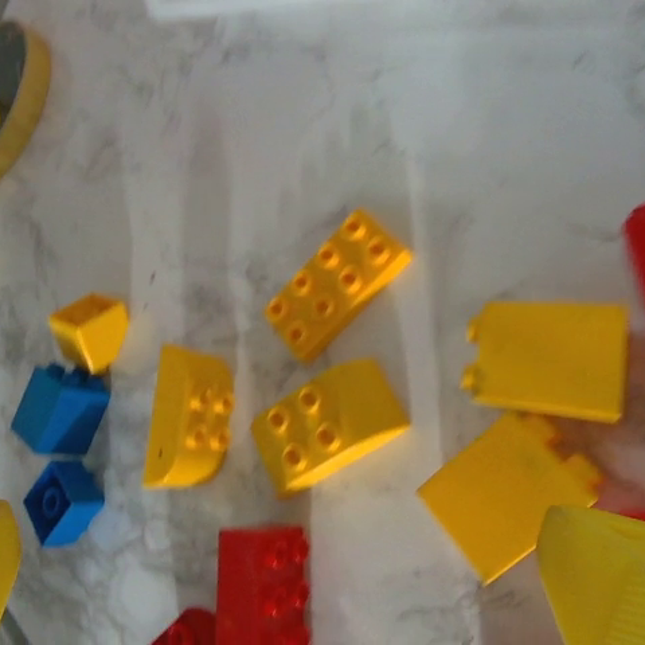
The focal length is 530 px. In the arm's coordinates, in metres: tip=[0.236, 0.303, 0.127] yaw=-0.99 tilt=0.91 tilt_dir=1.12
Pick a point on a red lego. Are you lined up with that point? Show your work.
Red lego: pixel (262, 601)
Going straight down, the gripper lands at: (430, 517)
Offset right in the image: about -0.063 m
Offset up in the image: about -0.029 m
Image right, in the arm's axes = (cos(yaw), sin(yaw)) = (cos(-0.99), sin(-0.99)) = (0.549, -0.836)
Image up, in the arm's axes = (-sin(yaw), cos(yaw)) = (0.836, 0.549)
Move = offset right * image right + offset up * image up = -0.063 * (0.549, -0.836) + (-0.029) * (0.836, 0.549) = (-0.059, 0.037) m
Target = tip + move = (0.236, 0.303) + (-0.059, 0.037) = (0.177, 0.340) m
Distance to move = sqrt((-0.059)^2 + 0.037^2) = 0.070 m
Lined up (within 0.02 m)? 0.070 >= 0.02, so no
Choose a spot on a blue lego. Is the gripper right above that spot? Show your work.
Blue lego: pixel (62, 409)
Going straight down, the gripper lands at: (430, 517)
Offset right in the image: about -0.189 m
Offset up in the image: about 0.049 m
Image right, in the arm's axes = (cos(yaw), sin(yaw)) = (cos(-0.99), sin(-0.99)) = (0.549, -0.836)
Image up, in the arm's axes = (-sin(yaw), cos(yaw)) = (0.836, 0.549)
Move = offset right * image right + offset up * image up = -0.189 * (0.549, -0.836) + 0.049 * (0.836, 0.549) = (-0.063, 0.185) m
Target = tip + move = (0.236, 0.303) + (-0.063, 0.185) = (0.173, 0.488) m
Distance to move = sqrt((-0.063)^2 + 0.185^2) = 0.195 m
Lined up (within 0.02 m)? 0.195 >= 0.02, so no
